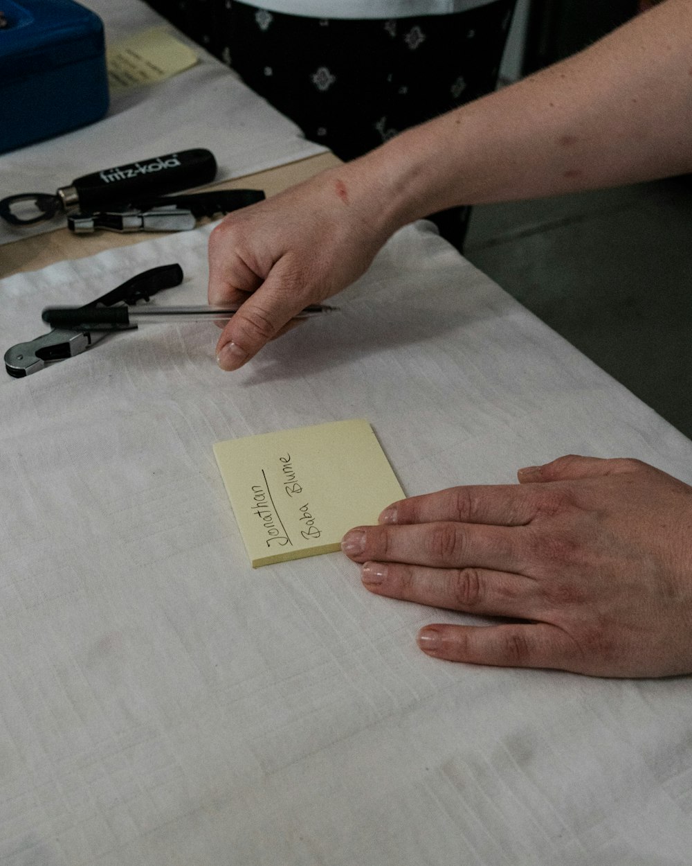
Prompt: How far do you reckon the ballpoint pen seen at (149, 314) is from the yellow sticky note seen at (305, 488)? Tell me briefly.
Response: approx 5 in

Prompt: Out of the yellow sticky note seen at (305, 488) and the black plastic handle seen at (146, 179), which is closer in? Answer in a sentence.
Response: The yellow sticky note is closest.

Prompt: In this picture, how far from the camera is the ballpoint pen seen at (149, 314)? Answer in a sentence.
Response: The ballpoint pen seen at (149, 314) sits about 26 in away.

Prompt: For this image, determine the depth of point (41, 453). Tell me briefly.
Response: 24 in, roughly.

Prompt: How far apart are the black plastic handle seen at (146, 179) and point (686, 574) in real space, point to point? Tell me briefly.
Response: Just about 16 in.

Prompt: How far off is point (686, 574) from whoever took this picture? Tell me briefly.
Response: Close to 21 in.

Prompt: Can you tell how far point (238, 673) is from the camera? Answer in a sentence.
Response: I'd estimate 21 in.

